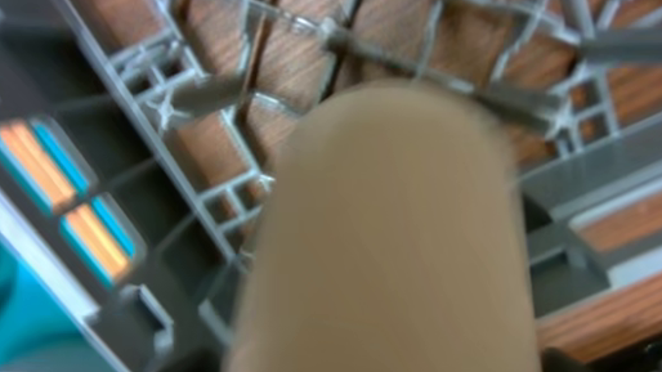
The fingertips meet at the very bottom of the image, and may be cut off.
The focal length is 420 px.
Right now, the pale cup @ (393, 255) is 3.3 centimetres from the gripper tips.
